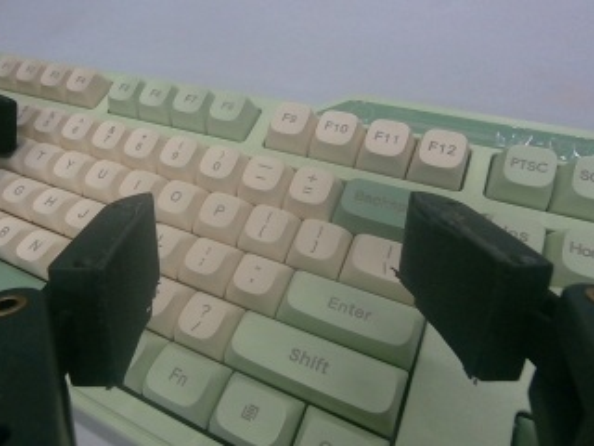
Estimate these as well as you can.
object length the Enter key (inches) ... 1.5
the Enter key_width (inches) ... 0.6
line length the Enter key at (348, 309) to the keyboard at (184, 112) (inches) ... 4.2
